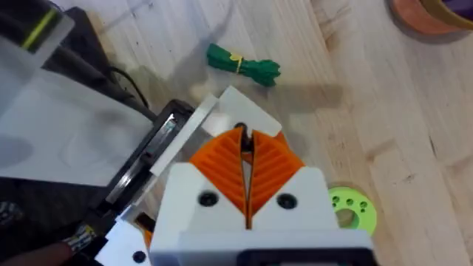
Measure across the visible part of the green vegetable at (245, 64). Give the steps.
True span ~ 10.1 cm
Edges: (206, 50), (277, 76)
Apparent span = sqrt((277 - 206)**2 + (76 - 50)**2) = 76 px
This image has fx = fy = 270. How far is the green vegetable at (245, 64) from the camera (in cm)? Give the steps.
Distance = focal length * true span / apparent span = 270 * 10.1 / 76 = 35.9 cm
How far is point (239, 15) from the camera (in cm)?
36.5
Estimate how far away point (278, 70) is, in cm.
36.7
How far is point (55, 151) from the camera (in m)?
0.144
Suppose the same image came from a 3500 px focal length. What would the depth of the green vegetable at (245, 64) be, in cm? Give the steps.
Distance = focal length * true span / apparent span = 3500 * 10.1 / 76 = 465.1 cm
